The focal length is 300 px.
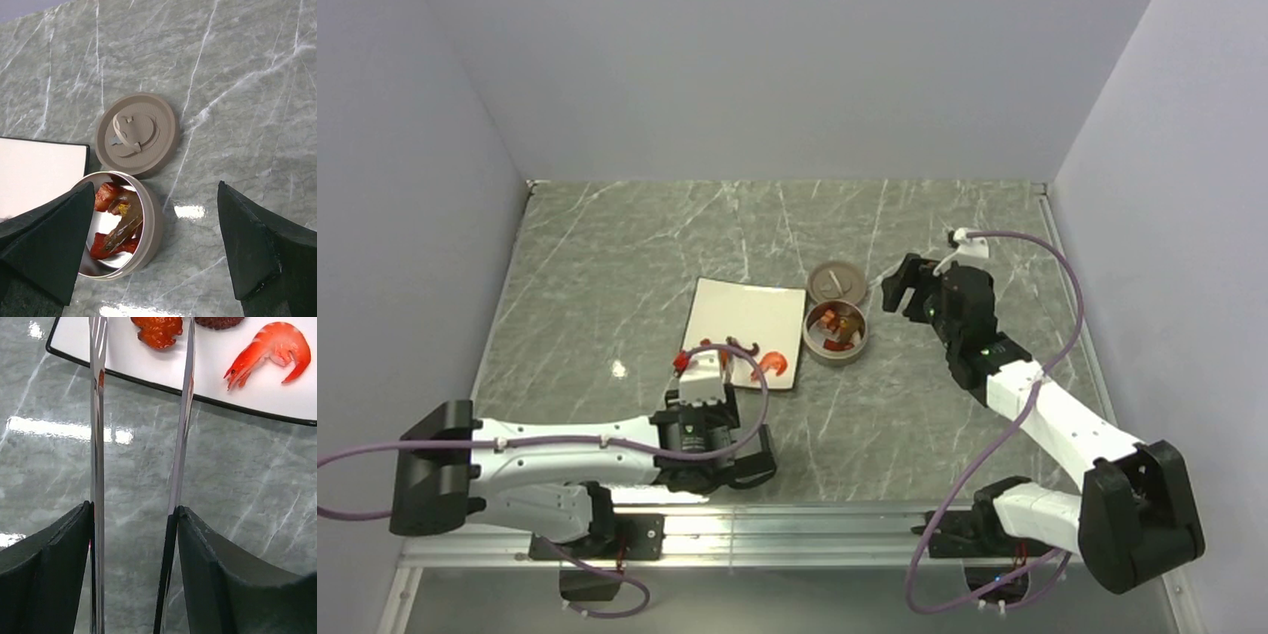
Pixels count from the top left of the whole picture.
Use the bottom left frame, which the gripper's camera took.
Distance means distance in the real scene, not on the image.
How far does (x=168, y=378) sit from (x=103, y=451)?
0.247ft

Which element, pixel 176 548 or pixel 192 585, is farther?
pixel 176 548

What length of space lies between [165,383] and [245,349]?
0.07 metres

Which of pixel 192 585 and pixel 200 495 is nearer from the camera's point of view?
pixel 192 585

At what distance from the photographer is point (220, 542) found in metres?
0.10

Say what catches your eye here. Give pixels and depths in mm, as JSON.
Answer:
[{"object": "red shrimp", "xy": [270, 355], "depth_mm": 232}, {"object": "white plate", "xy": [270, 390], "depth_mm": 233}]

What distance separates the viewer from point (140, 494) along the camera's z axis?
239mm

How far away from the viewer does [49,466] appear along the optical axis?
0.24 meters

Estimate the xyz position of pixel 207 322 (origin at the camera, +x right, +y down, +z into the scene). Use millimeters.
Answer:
(38, -117, 231)

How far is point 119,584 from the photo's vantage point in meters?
0.23

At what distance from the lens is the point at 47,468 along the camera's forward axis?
0.772ft

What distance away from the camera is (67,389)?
0.786 feet

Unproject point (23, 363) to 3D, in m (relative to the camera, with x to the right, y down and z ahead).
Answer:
(-0.109, -0.090, 0.238)

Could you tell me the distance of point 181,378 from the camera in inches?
9.13

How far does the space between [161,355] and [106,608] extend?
201mm

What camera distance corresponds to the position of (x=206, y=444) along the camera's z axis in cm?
24.5

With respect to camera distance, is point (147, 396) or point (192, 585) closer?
point (192, 585)

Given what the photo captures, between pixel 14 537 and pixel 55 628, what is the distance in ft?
0.53
